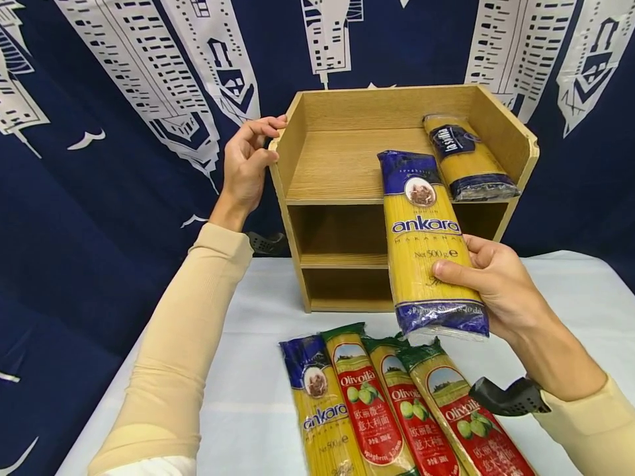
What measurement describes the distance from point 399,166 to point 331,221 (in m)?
0.224

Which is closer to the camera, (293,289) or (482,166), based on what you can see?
(482,166)

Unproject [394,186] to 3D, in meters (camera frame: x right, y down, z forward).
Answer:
(0.099, -0.073, 0.397)

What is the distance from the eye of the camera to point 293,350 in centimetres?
57.5

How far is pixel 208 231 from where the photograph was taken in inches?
15.37

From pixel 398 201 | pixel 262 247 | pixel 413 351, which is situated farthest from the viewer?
pixel 413 351

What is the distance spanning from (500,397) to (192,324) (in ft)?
1.062

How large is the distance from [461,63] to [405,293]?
46.2cm

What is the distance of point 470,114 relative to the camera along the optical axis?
542 millimetres

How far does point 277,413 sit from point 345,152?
487 millimetres

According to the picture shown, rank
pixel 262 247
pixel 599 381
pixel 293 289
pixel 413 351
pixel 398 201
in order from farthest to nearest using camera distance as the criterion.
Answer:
pixel 293 289
pixel 413 351
pixel 262 247
pixel 398 201
pixel 599 381

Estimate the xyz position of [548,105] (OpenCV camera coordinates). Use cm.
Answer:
(37.8, -24.0, 49.2)

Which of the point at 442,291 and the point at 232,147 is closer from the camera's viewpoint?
the point at 442,291

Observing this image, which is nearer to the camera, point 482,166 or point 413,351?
point 482,166

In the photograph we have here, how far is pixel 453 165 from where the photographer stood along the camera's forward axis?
0.422 meters

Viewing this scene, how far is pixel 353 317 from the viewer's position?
622 mm

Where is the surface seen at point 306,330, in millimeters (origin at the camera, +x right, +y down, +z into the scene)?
(-21, 197, 608)

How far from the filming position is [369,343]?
563 millimetres

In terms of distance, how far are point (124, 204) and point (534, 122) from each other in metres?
0.771

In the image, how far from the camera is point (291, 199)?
1.443ft

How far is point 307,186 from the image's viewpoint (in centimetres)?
46.0

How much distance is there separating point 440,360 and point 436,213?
318mm

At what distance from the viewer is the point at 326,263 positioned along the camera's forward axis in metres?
0.550
